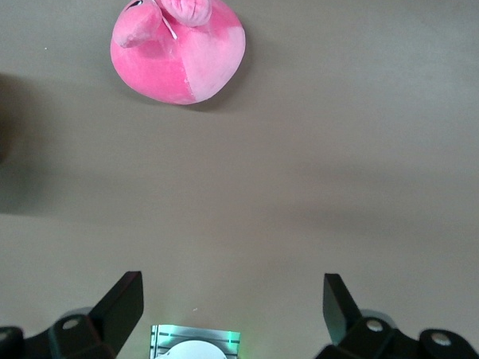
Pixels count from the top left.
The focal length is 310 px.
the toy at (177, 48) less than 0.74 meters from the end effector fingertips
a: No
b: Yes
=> b
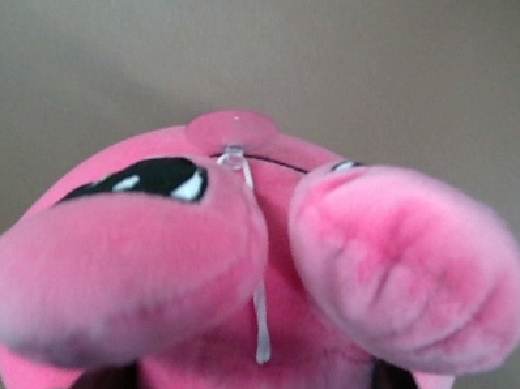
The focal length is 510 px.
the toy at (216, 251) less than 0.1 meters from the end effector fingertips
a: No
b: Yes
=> b
